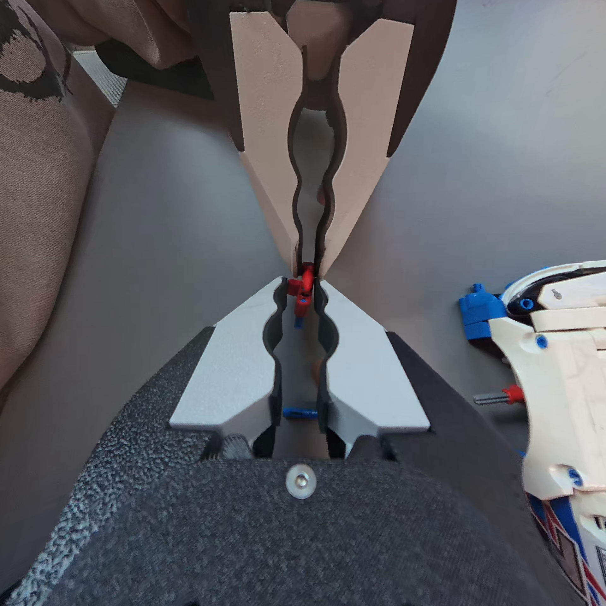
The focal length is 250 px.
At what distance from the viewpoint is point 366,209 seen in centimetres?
17.0

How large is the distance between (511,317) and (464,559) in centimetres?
11.3

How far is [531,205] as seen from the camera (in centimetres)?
15.7

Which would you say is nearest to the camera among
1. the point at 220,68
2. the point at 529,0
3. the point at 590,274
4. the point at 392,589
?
the point at 392,589

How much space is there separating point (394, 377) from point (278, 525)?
4.8cm

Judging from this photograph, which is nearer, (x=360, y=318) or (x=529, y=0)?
(x=360, y=318)

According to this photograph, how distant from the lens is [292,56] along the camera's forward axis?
9.1 centimetres

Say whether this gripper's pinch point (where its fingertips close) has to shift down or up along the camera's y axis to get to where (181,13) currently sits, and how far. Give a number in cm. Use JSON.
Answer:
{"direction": "up", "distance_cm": 16.6}

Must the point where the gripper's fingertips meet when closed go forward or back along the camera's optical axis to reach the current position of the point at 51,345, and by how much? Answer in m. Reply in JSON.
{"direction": "forward", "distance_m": 0.024}

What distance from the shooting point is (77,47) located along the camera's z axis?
234 mm

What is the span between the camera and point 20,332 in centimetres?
16.4

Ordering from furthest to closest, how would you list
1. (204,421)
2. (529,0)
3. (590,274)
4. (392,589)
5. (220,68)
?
(529,0) > (590,274) > (220,68) > (204,421) > (392,589)

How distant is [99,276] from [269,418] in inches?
7.23

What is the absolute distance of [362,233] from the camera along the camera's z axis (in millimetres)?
167

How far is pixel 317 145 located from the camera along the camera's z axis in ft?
0.60

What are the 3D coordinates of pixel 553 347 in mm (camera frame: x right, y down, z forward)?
(97, 17, 98)

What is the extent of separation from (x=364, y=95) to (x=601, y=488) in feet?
0.54

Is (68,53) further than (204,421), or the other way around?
(68,53)

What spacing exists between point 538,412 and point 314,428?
10.2 centimetres

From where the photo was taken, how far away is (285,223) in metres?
0.12

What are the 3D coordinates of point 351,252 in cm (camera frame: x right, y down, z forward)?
(3.2, -3.3, 16.5)

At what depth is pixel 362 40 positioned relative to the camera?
9.0 centimetres

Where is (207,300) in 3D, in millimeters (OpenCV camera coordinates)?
(-64, -2, 170)

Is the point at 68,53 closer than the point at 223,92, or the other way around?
the point at 223,92

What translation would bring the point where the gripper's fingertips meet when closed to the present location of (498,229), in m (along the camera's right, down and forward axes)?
(0.120, -0.031, 0.004)

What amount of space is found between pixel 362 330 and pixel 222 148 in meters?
0.18

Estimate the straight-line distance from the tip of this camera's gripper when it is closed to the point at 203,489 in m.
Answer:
0.12
